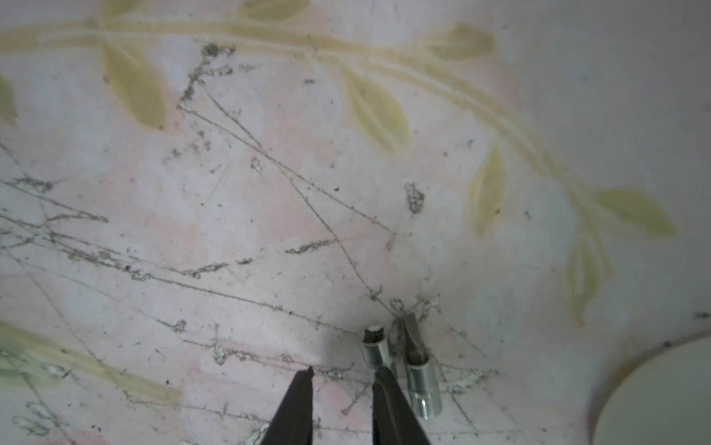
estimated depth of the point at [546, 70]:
3.5 inches
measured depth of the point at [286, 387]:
4.3 inches
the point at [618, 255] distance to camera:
3.9 inches
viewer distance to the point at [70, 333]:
4.2 inches
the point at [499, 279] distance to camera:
4.0 inches
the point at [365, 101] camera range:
3.6 inches
